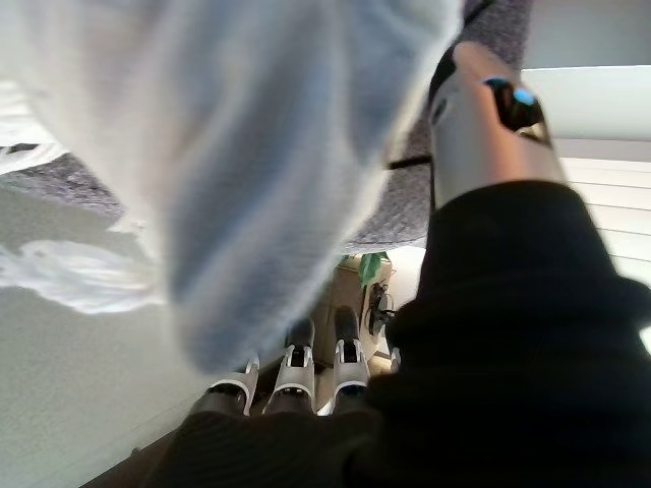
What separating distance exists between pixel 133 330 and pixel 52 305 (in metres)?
0.229

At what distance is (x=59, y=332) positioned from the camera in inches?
27.87

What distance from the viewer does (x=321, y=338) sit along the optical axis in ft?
5.058

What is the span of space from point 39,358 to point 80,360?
94 mm

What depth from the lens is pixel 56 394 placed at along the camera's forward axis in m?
0.721

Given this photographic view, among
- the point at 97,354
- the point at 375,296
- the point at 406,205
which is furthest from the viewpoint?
the point at 375,296

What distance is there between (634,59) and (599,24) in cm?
9.4

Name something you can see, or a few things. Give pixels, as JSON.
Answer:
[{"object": "cushion", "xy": [253, 151]}]

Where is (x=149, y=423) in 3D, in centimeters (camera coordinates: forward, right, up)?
(97.6, -54.4, -54.3)

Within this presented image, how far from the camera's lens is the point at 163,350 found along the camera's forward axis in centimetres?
98.9

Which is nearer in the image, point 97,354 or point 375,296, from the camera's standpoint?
point 97,354

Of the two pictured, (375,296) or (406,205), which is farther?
(375,296)

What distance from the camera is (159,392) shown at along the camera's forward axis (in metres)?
0.998

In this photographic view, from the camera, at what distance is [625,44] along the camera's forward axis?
1.889 ft

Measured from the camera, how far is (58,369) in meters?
0.717

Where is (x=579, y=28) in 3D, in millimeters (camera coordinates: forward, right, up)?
(607, 499, 431)

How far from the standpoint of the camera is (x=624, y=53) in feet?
1.897

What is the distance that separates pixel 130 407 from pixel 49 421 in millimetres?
216
